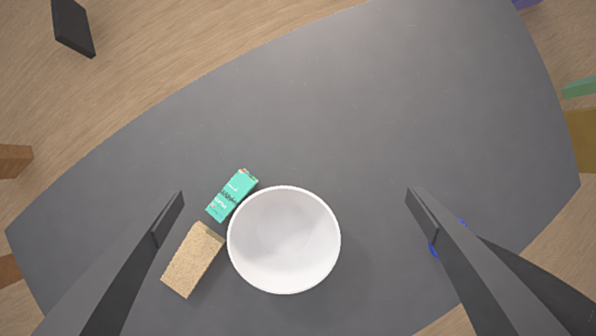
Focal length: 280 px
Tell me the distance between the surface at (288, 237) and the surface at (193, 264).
about 17.7 centimetres
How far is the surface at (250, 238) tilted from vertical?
about 31 degrees
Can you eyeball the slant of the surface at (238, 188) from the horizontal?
about 0 degrees
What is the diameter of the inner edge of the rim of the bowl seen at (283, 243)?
about 16.1 centimetres
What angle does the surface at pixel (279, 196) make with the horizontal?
about 62 degrees
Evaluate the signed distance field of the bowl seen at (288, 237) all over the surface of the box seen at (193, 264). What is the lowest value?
about 3.5 centimetres
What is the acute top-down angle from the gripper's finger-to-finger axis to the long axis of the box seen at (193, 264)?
about 54 degrees
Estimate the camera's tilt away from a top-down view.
about 3 degrees
